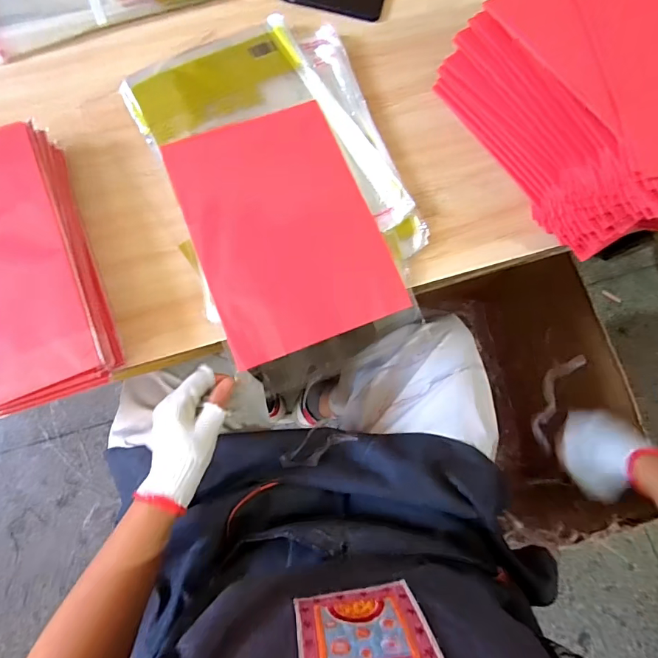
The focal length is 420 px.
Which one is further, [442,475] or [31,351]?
[442,475]

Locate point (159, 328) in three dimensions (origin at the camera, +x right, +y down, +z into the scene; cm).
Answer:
(-19.2, -0.1, 46.4)

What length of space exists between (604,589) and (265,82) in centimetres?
150.0

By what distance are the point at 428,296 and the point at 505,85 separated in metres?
0.86

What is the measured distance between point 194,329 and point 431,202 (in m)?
0.33

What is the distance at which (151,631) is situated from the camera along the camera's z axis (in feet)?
1.47

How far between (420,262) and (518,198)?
15.8 centimetres

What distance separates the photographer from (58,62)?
1.664ft

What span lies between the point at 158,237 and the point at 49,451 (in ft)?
3.18

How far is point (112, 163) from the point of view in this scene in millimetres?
489

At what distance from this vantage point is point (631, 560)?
1.28 m

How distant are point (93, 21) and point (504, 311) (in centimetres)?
111.6

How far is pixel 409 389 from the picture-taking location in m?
0.60

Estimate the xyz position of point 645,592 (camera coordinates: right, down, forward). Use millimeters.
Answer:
(843, 704, 1263)

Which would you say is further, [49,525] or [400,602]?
[49,525]

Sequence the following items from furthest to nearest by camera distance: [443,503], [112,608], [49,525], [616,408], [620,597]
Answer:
[620,597] → [49,525] → [616,408] → [443,503] → [112,608]

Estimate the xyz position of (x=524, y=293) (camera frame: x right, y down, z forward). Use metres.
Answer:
(0.491, -0.094, 1.120)

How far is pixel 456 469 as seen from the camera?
53.2 centimetres

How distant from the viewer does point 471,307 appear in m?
1.29

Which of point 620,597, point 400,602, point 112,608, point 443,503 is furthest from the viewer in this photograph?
point 620,597

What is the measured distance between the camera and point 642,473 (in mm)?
491

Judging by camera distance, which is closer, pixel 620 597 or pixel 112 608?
pixel 112 608

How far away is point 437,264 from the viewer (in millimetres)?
512
